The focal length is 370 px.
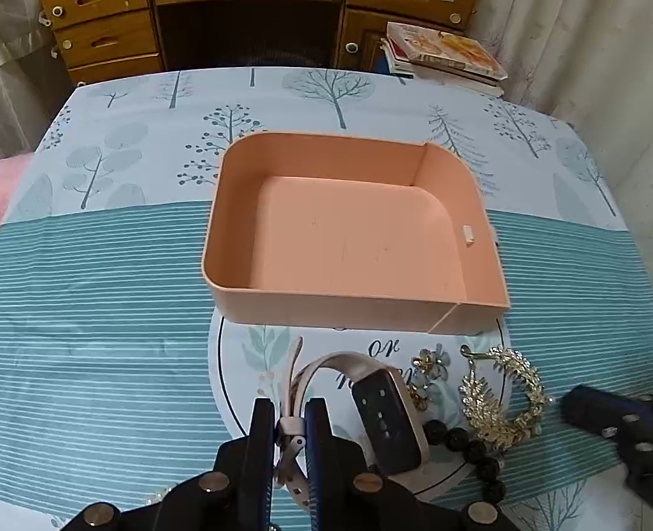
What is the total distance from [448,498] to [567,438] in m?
0.111

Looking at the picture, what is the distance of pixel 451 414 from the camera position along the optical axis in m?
0.212

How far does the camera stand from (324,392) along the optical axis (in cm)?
21.0

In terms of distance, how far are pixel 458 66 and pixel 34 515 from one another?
0.931m

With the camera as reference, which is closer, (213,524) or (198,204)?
(213,524)

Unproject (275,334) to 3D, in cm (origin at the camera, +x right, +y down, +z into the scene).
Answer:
(-3.1, 4.3, 22.5)

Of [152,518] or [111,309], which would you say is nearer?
[152,518]

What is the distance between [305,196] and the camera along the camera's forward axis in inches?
11.10

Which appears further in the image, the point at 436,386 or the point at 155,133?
the point at 155,133

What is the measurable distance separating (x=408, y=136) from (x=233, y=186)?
18.4 cm

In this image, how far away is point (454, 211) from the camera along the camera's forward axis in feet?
0.907

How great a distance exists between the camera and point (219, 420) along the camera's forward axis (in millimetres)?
194

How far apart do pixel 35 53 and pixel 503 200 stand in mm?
1295

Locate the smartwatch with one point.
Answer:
(384, 421)

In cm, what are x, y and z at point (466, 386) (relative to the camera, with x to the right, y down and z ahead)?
(9.4, 7.6, 22.3)

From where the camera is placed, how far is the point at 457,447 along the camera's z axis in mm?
196

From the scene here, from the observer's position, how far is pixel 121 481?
0.164 meters

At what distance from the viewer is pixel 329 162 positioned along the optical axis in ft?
0.917

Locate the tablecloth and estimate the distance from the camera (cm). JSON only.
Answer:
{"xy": [92, 325], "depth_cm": 21.1}

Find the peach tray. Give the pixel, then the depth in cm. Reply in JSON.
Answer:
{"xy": [224, 246], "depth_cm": 23.4}
